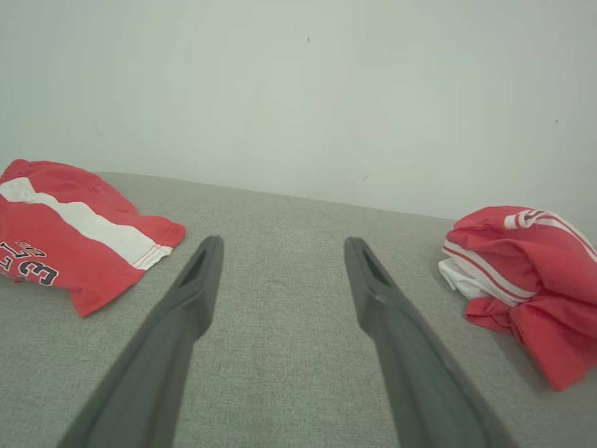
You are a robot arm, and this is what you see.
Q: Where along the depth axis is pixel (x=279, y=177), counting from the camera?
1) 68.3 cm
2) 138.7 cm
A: 1)
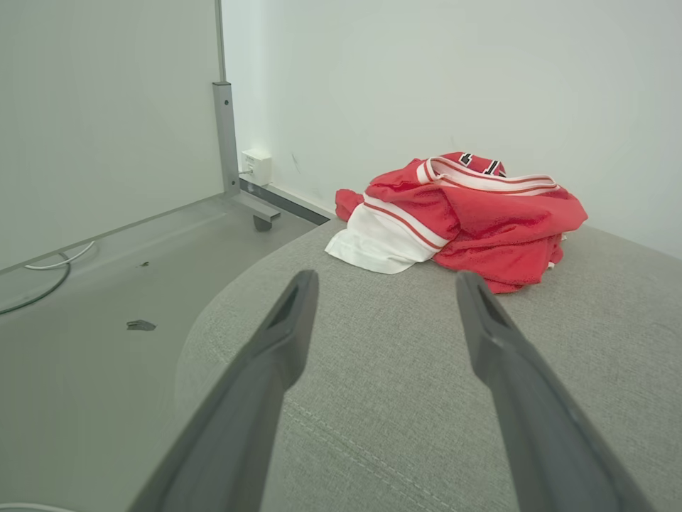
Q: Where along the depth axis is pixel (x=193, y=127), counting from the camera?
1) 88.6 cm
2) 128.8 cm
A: 1)
